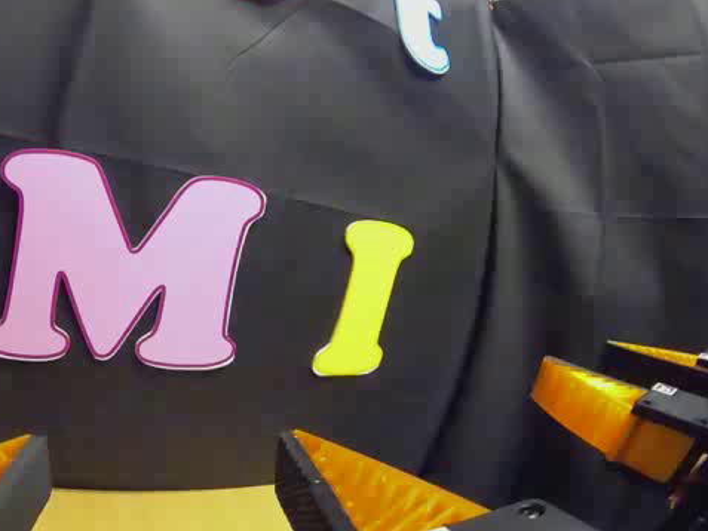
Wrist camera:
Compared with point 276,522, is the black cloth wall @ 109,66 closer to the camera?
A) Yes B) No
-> A
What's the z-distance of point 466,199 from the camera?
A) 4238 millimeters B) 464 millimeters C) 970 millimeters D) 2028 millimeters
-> C
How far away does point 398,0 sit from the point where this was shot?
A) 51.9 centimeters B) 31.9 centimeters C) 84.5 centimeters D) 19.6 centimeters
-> C
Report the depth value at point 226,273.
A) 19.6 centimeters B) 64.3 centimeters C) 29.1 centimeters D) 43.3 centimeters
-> B
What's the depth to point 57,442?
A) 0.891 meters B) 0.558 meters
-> B
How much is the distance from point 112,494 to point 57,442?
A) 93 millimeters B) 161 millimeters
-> B
